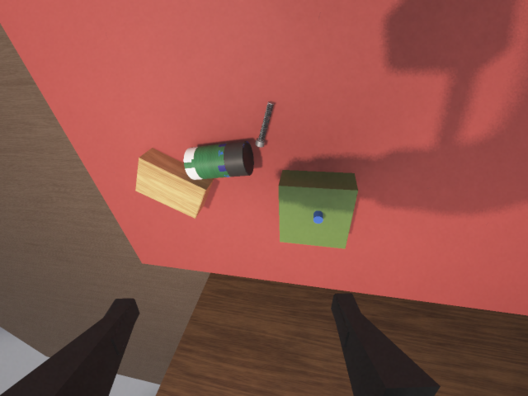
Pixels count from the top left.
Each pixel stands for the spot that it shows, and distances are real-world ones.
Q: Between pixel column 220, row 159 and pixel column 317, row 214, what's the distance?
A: 10.4 cm
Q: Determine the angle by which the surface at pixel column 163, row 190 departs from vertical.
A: 90°
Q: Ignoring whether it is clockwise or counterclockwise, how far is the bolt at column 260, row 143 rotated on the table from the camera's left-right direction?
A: 75°
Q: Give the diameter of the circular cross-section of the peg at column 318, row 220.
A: 0.9 cm
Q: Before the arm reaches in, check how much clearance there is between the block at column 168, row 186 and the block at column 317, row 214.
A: 7.8 cm
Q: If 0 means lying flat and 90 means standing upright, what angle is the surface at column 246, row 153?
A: 89°
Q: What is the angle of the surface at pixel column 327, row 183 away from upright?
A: 0°
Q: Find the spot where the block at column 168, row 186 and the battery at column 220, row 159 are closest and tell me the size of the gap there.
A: 0.4 cm
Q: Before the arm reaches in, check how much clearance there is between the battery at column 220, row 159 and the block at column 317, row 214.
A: 2.8 cm
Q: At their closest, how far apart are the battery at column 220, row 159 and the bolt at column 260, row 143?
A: 0.6 cm
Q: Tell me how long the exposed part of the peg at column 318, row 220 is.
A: 0.9 cm
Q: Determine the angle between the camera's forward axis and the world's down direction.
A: 38°
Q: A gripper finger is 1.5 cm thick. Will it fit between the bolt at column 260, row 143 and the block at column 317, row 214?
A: yes
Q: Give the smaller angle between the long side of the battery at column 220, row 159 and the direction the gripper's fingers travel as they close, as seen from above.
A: 12°
